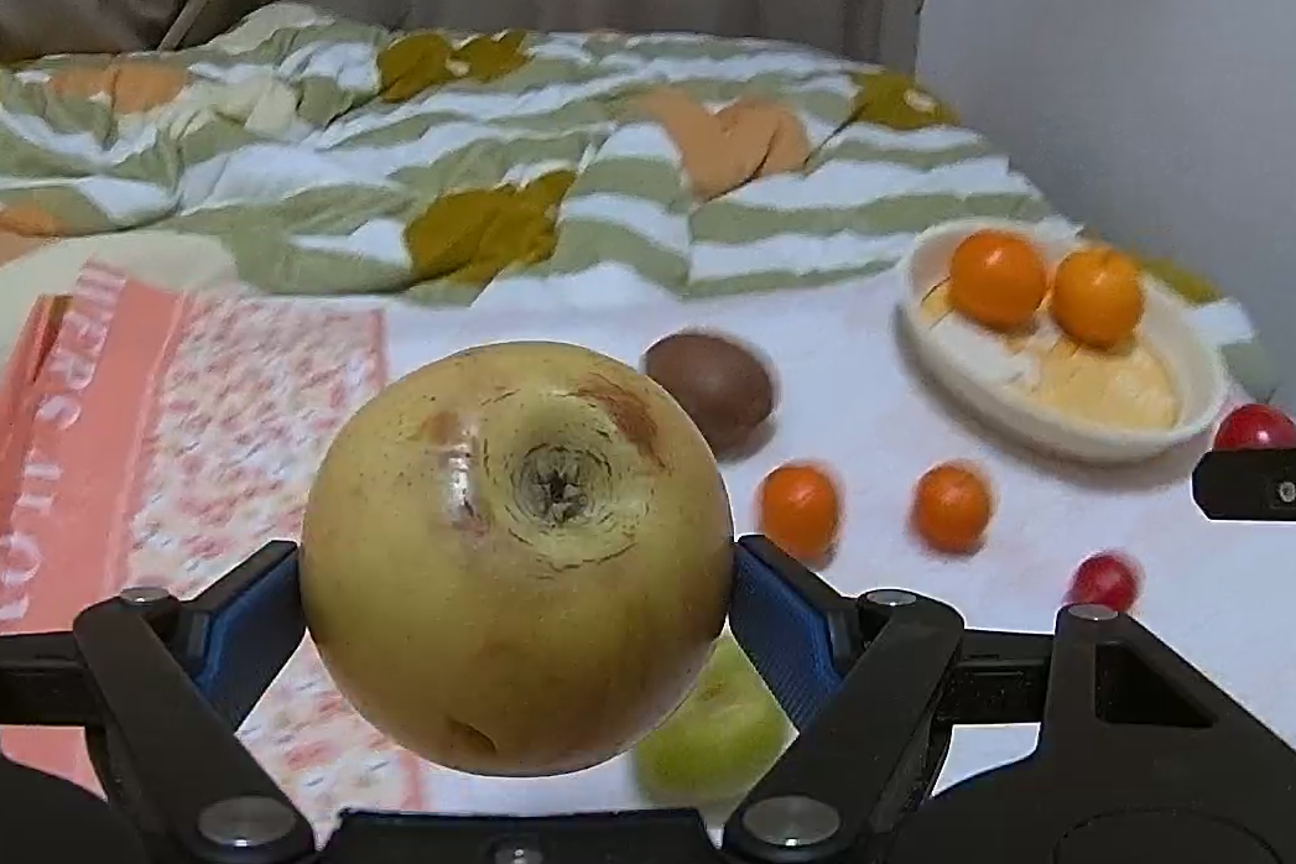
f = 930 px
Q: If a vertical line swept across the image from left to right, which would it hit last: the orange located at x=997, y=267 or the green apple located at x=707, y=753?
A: The orange.
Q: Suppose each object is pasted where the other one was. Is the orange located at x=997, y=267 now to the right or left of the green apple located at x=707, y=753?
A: Left.
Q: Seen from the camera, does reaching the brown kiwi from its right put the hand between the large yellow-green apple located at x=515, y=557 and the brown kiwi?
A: No.
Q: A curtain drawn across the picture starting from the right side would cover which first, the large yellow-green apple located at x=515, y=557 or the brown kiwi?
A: The brown kiwi.
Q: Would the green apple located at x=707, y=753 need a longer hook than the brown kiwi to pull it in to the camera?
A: No.
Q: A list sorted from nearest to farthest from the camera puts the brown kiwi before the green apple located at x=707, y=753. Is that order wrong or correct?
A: Wrong.
